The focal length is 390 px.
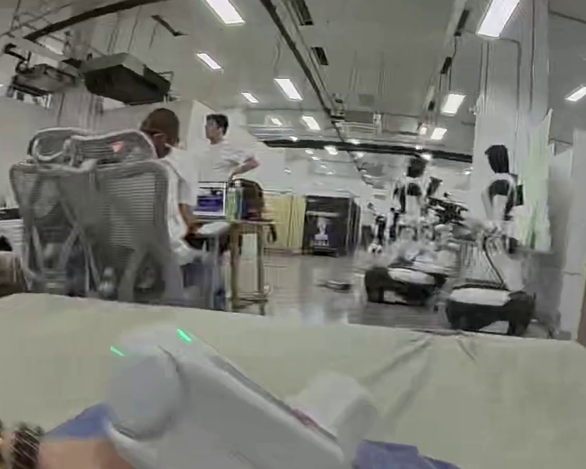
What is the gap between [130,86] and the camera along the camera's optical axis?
6.814 meters

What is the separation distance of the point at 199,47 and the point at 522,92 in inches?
246.52

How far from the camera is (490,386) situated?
607 mm

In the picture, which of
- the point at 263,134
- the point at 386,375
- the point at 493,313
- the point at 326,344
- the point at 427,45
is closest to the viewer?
the point at 386,375

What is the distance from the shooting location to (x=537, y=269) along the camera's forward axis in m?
3.131

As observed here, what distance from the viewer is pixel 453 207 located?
270.6 centimetres

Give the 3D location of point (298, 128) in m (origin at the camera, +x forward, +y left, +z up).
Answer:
(8.533, -0.056, 2.349)

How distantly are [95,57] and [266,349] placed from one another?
816.1 cm

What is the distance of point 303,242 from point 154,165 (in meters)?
6.798

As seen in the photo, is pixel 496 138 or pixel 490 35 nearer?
pixel 490 35

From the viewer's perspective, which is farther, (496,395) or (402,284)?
(402,284)

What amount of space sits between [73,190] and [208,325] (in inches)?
30.01

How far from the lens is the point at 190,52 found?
25.806ft

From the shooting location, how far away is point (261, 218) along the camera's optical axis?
2.426m

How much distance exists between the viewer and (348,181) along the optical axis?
792.3cm

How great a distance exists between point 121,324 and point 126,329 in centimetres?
4.8

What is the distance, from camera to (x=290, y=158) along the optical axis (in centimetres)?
818.9

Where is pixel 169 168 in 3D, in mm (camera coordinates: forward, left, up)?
(1252, 408, 220)

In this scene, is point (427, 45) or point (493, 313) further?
point (427, 45)

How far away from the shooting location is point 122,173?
4.014ft

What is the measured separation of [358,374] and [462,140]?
7.692 metres

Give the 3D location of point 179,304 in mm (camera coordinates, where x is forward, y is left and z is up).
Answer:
(1452, 438, -250)

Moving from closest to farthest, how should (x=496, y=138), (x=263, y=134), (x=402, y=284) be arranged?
1. (x=402, y=284)
2. (x=496, y=138)
3. (x=263, y=134)
